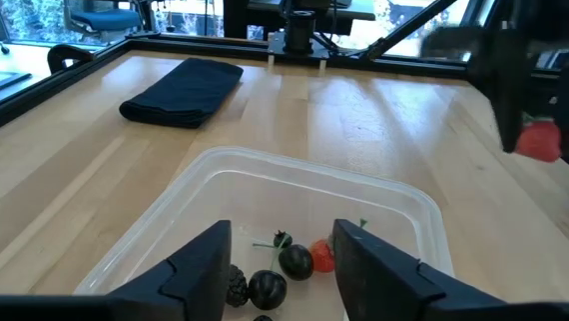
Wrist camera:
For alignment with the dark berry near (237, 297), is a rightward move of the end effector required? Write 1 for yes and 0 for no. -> 0
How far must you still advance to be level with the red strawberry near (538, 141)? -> 15.8 cm from the fingertips.
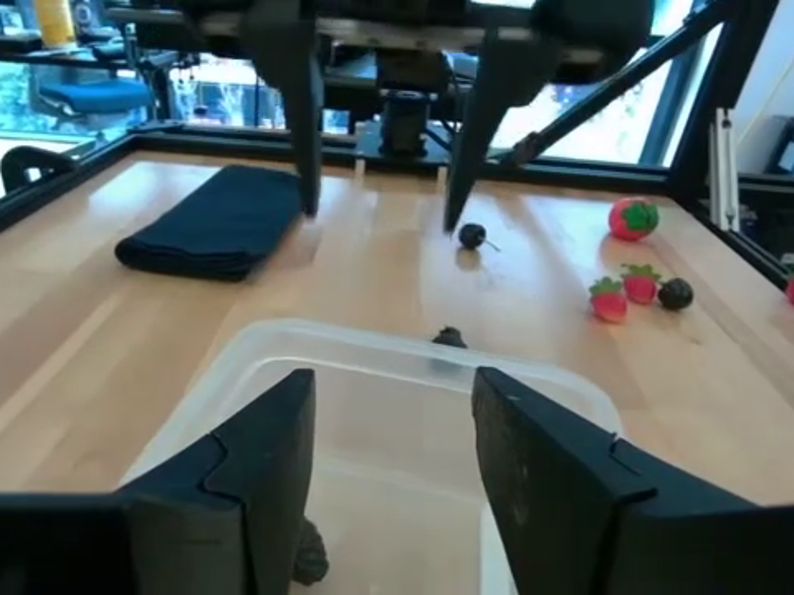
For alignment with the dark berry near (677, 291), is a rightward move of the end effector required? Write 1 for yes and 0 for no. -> 1
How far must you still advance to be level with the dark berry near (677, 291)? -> 32.9 cm from the fingertips.
